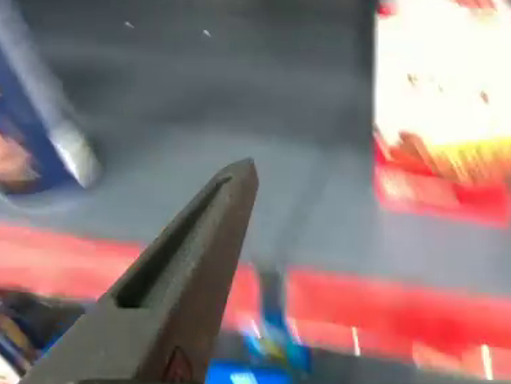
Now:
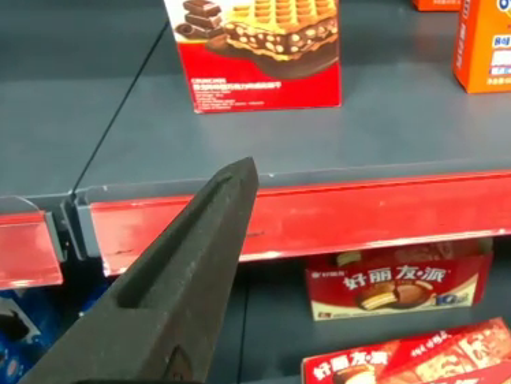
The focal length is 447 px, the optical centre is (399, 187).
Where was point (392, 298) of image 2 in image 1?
hidden
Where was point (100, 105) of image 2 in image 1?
[303, 172]
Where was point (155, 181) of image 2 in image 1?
[341, 266]
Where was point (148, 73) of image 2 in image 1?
[341, 144]
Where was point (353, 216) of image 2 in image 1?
[496, 338]
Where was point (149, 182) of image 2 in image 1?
[337, 266]
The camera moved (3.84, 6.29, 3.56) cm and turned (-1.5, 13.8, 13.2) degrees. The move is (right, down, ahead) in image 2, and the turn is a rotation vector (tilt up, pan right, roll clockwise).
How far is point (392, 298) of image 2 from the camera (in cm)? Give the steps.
In image 1: hidden, so can't triangulate
Depth: about 63.7 cm
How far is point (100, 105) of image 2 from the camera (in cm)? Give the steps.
In image 1: (303, 172)
Lens distortion: small
With the camera's turn undone = (303, 172) rotated by (1.5, -13.8, -13.2) degrees = (180, 196)
Shift in y = 196 - 105 = 91 px
Pixels from centre = 196 - 187 = 9 px
Depth = (focal length * move down - pixels from centre * move ahead) / shift = (447 * 6.29 - 9 * 3.56) / 91 = (2811.63 - 32.04) / 91 = 2779.59 / 91 = 30.5 cm
